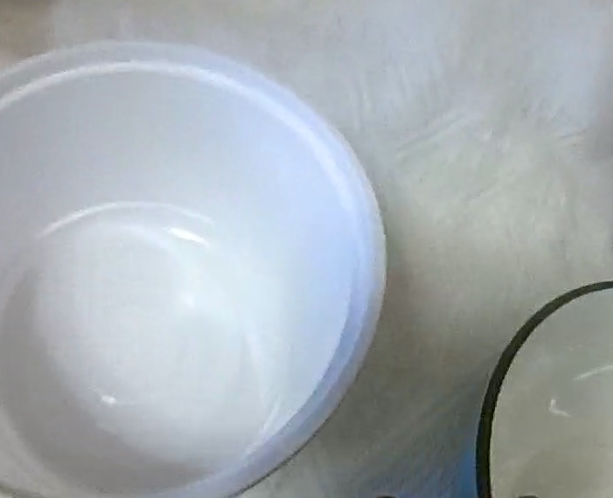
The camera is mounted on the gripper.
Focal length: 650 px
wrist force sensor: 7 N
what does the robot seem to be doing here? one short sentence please it's hard to tell, but the camera is looking down into an empty round container, maybe to pick it up or put something in it.
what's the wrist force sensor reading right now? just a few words 7 newtons
From this vantage point, how far off is the white plastic bowl at (120, 276)? Use a full sentence. The camera is separated from the white plastic bowl at (120, 276) by 24.3 cm.
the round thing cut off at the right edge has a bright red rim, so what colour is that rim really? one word black
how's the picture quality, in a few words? soft and a bit blurry
